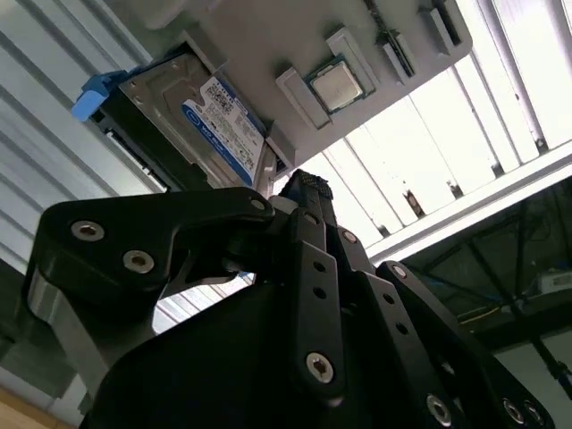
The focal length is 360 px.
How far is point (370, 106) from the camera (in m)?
0.29
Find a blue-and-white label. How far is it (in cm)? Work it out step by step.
Location: (223, 121)
Edges: (201, 95), (258, 159)
Size in pixels = √((258 - 201)² + (159 - 95)²) = 86 px
Physical size ≈ 5.5 cm
Depth = focal length × physical size / size in pixels = 360 × 5.5 / 86 = 23.0 cm
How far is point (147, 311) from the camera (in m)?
0.07
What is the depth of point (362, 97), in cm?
28.0
